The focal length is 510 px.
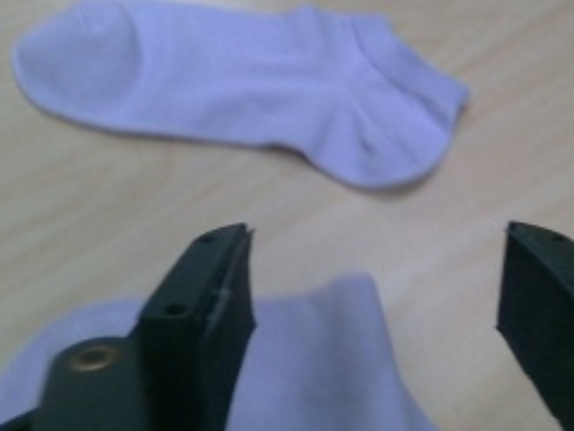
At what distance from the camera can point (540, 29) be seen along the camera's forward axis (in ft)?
0.828

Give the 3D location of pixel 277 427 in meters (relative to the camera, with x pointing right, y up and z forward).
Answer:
(-0.003, -0.065, 0.154)

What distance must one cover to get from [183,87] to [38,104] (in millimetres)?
60

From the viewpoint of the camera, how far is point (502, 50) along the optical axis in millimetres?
244

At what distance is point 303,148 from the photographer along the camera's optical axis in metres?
0.211

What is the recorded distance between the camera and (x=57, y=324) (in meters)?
0.173

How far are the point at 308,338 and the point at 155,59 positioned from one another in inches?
5.76

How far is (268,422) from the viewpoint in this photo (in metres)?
0.155

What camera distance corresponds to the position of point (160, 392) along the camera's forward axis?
0.076 m

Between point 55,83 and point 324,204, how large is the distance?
5.07 inches

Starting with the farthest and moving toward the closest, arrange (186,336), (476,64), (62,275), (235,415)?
(476,64) → (62,275) → (235,415) → (186,336)

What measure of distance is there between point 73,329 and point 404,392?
0.110 meters

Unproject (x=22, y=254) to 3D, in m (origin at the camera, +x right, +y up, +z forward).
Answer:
(-0.094, -0.014, 0.188)

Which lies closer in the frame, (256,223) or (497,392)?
(497,392)

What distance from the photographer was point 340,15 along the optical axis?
0.256 m

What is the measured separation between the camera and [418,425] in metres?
0.155

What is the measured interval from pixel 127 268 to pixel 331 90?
0.116m

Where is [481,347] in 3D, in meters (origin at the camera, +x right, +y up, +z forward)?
(0.066, -0.045, 0.167)

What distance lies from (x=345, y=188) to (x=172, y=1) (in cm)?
13.7

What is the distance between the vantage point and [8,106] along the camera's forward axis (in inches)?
8.78

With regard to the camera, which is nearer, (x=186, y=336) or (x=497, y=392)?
(x=186, y=336)

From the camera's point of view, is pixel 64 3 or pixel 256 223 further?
pixel 64 3

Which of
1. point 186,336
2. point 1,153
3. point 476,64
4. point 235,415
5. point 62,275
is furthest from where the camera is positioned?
point 476,64
